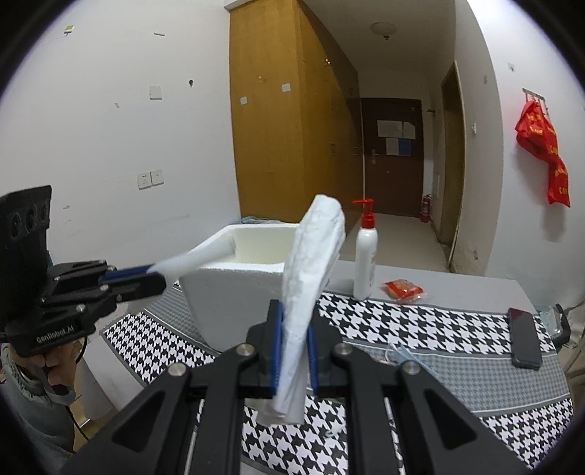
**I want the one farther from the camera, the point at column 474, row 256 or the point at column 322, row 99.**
The point at column 322, row 99

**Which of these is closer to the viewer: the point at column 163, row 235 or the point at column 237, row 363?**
The point at column 237, row 363

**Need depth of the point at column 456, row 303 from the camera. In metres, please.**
Around 0.38 m

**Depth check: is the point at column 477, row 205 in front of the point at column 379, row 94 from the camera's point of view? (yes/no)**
Yes

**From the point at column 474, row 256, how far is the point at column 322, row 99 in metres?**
Around 1.74 m

